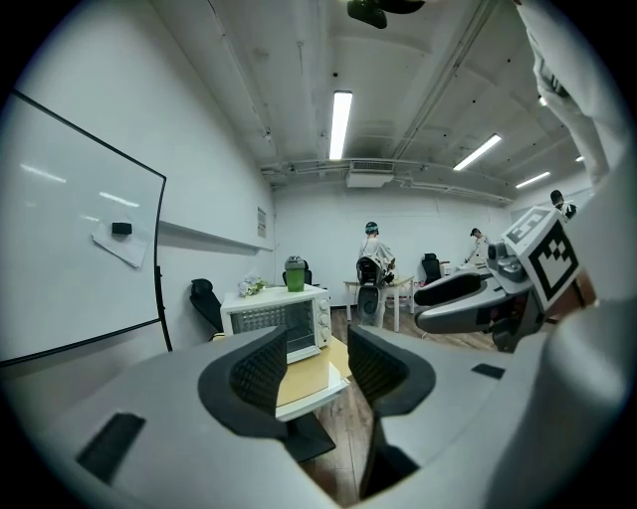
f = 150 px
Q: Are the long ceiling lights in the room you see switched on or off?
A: The ceiling lights are switched on.
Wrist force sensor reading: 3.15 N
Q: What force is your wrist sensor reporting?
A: My wrist force sensor is reporting 3.15 N.
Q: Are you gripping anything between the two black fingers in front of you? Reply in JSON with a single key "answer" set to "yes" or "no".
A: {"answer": "no"}
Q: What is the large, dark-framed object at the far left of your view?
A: It is a whiteboard.
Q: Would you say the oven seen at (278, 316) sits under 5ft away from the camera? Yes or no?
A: Yes
